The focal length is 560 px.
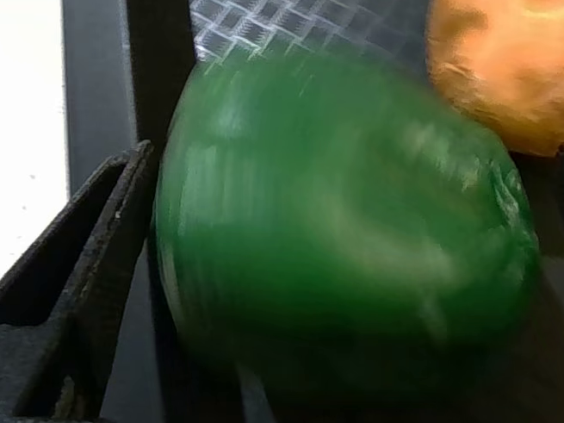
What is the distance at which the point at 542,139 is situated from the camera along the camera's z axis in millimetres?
140

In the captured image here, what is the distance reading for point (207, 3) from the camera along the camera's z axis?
214 mm

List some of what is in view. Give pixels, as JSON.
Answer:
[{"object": "tan potato", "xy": [559, 1]}, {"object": "green bell pepper", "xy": [343, 225]}]

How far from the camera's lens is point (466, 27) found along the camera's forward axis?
5.26 inches

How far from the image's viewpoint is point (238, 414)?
158mm

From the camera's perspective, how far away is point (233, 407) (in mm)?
159

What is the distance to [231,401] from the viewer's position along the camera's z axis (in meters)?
0.158

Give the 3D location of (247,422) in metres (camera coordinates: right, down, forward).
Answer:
(-0.009, 0.058, 0.158)

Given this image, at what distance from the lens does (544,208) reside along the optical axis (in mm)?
164

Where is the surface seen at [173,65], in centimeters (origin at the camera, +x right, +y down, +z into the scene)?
(-3.9, -5.3, 19.8)

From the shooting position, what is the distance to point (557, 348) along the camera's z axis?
15.6 centimetres
